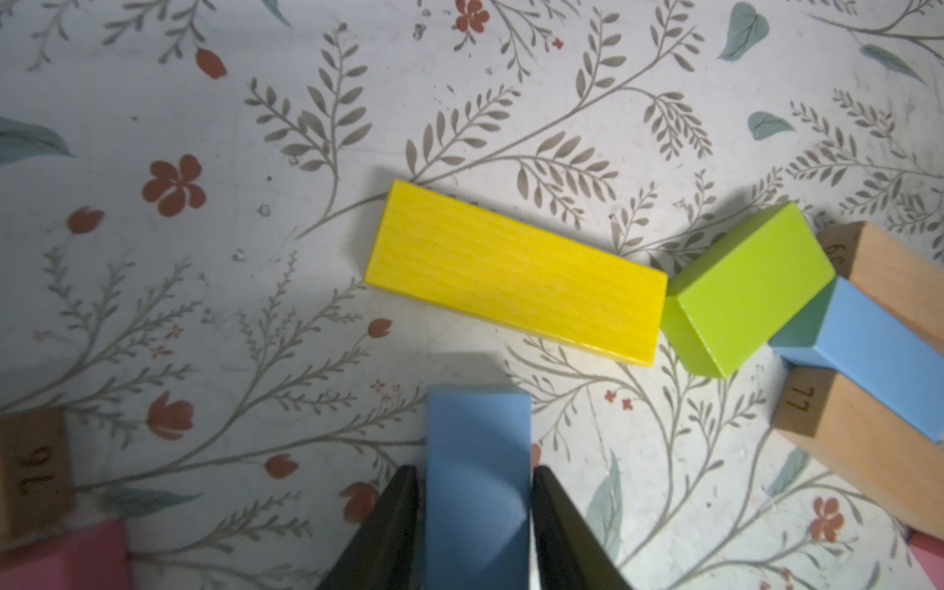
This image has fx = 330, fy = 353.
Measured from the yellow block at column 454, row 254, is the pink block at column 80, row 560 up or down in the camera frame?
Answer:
down
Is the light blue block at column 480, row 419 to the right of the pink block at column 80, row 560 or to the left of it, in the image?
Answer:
right
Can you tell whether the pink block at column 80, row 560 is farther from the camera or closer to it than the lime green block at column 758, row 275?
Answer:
closer
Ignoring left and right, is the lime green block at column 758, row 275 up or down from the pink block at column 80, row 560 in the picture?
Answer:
up
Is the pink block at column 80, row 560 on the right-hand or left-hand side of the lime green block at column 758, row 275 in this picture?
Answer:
left
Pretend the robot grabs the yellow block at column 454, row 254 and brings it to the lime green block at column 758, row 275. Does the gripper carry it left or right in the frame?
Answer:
right
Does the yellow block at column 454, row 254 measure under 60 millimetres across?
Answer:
yes
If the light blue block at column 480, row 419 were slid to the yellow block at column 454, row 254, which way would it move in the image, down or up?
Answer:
up
